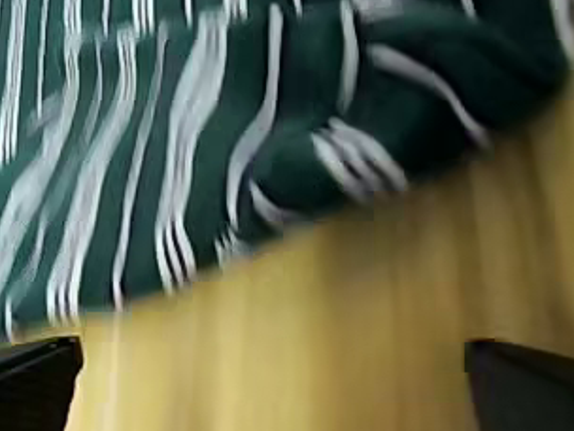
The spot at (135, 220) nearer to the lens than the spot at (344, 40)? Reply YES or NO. NO
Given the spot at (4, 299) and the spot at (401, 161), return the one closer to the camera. The spot at (401, 161)
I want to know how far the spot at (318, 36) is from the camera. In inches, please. 5.2 inches
